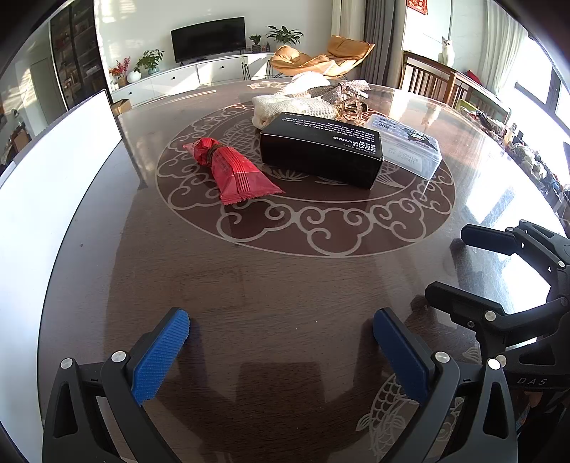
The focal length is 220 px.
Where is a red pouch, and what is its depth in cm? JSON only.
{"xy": [240, 180], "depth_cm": 13.6}
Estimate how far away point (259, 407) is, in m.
0.084
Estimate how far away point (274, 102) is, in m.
0.200
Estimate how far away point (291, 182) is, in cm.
17.2
